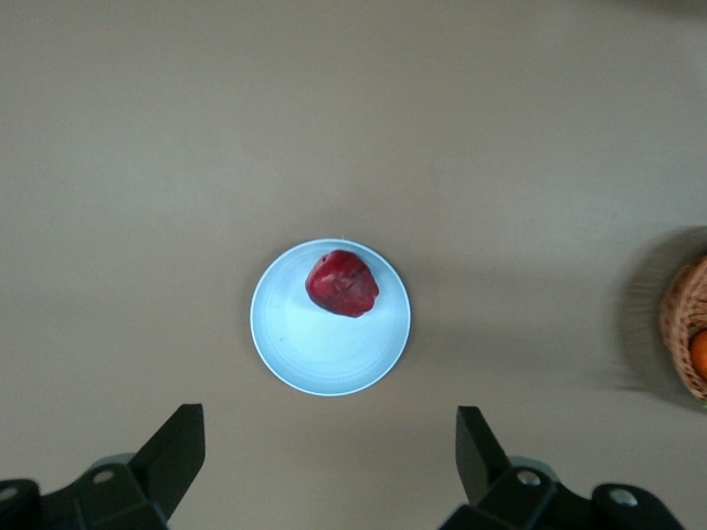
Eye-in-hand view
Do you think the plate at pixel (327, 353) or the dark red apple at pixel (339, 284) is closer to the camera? The dark red apple
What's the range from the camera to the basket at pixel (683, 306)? 51.6 centimeters
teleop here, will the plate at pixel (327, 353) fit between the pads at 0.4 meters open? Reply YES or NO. YES
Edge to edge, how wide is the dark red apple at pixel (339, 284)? 8.0 centimeters
